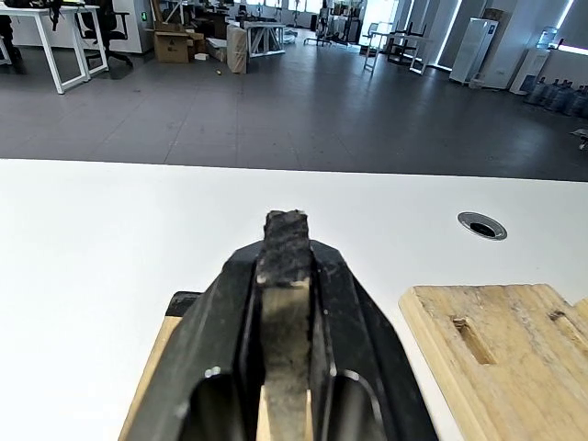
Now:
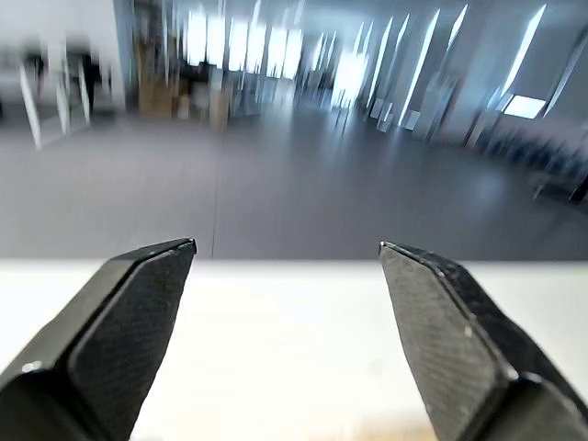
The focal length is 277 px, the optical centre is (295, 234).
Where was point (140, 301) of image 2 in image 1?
on the gripper
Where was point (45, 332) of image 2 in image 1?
on the gripper
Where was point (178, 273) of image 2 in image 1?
on the gripper
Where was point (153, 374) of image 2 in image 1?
on the gripper
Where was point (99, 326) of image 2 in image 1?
on the gripper
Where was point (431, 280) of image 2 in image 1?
on the gripper
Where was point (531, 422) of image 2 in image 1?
on the gripper
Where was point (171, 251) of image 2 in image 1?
on the gripper
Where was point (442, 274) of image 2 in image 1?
on the gripper
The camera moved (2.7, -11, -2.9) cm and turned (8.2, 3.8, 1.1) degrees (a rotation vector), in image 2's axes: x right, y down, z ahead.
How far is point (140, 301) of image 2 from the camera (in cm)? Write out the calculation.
Same point in image 1: it moves with the camera, so can't triangulate
Estimated depth ≈ 7.0 cm
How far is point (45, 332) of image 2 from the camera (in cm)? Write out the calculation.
Same point in image 1: it moves with the camera, so can't triangulate
Estimated depth ≈ 5.4 cm
